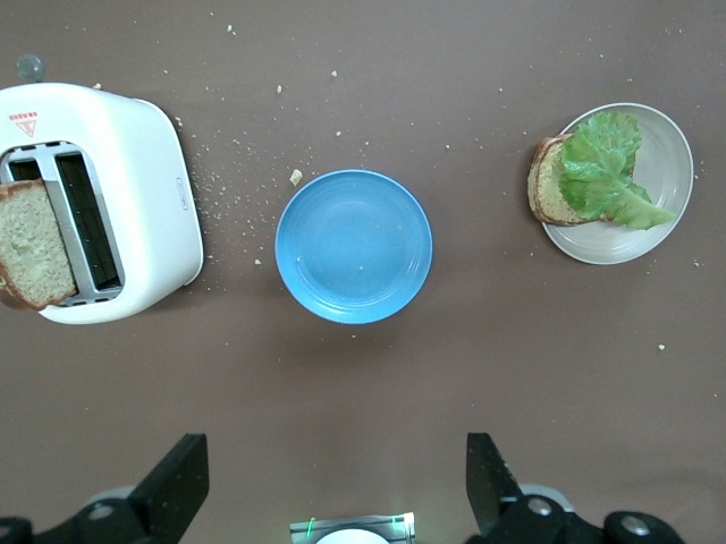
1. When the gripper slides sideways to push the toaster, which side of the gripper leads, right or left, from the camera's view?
Left.
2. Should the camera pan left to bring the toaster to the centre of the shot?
Yes.
